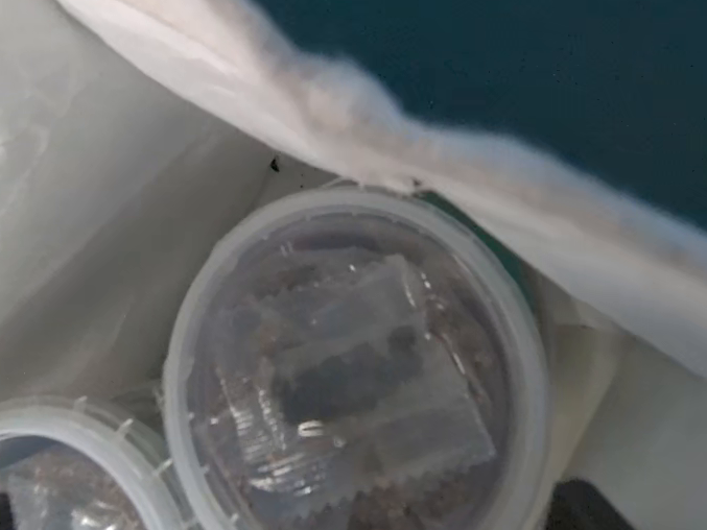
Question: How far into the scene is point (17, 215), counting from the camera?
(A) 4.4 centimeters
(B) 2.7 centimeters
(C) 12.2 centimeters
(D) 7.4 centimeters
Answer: (C)

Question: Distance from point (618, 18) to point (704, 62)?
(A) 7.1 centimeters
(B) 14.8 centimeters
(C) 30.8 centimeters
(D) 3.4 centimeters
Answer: (D)

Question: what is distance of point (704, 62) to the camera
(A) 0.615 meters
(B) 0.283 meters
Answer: (B)

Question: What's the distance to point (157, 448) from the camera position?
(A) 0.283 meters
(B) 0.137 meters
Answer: (B)

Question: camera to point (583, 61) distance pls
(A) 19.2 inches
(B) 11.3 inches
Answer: (B)

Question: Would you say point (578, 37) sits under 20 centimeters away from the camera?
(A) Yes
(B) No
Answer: (B)

